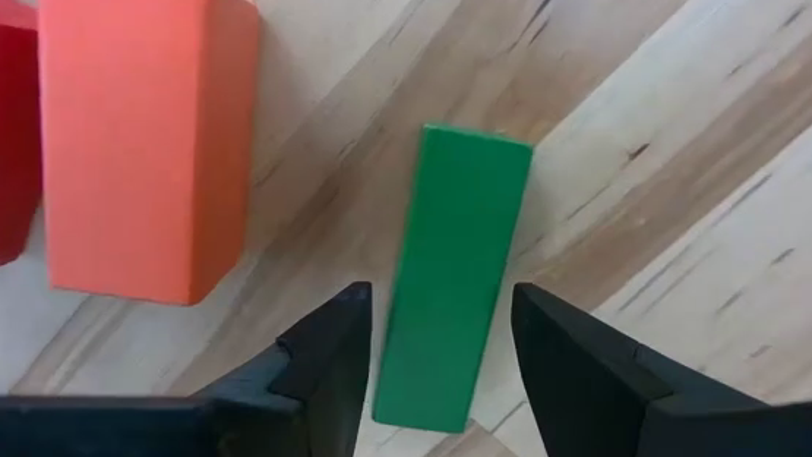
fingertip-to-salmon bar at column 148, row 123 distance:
0.071 m
